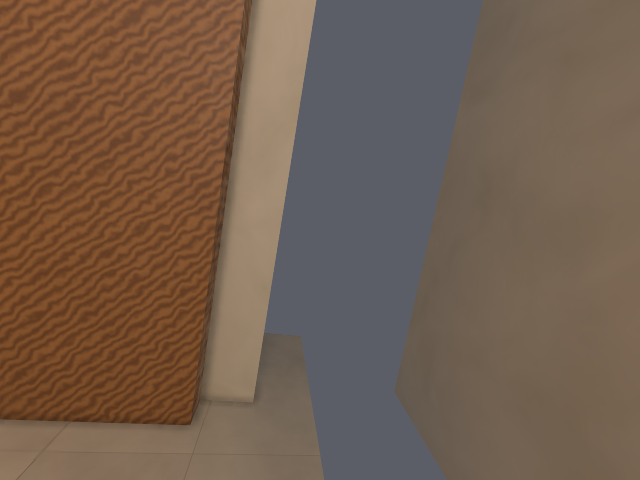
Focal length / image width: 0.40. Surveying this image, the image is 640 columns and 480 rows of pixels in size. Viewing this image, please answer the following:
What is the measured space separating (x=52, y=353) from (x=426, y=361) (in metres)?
1.600

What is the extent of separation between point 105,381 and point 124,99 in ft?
3.521

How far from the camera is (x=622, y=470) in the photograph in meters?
0.615

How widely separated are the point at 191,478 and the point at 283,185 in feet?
3.765

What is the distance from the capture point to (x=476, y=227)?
1172mm

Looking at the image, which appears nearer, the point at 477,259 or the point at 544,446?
the point at 544,446

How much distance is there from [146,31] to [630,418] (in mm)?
1735

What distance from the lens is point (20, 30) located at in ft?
2.873

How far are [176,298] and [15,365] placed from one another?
2.059 ft

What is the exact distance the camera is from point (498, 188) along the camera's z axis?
3.565 feet

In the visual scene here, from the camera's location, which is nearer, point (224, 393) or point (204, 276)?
point (204, 276)

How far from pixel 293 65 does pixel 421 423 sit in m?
1.757

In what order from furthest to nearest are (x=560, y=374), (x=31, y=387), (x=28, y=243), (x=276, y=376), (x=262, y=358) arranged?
(x=262, y=358)
(x=276, y=376)
(x=31, y=387)
(x=28, y=243)
(x=560, y=374)

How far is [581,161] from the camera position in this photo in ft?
2.621

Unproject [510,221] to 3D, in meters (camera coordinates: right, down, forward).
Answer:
(0.706, -0.069, 1.008)

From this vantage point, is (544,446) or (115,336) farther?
(115,336)

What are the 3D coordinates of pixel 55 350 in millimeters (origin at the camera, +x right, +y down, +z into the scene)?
(-1006, 420, 1036)

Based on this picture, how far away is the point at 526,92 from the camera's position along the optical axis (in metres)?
1.025

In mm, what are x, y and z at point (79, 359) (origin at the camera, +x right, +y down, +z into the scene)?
(-931, 463, 1054)

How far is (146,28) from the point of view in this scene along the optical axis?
92.6cm

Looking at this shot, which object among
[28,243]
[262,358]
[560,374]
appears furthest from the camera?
[262,358]

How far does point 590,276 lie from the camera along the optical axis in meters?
0.733

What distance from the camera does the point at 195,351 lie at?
111.7 centimetres
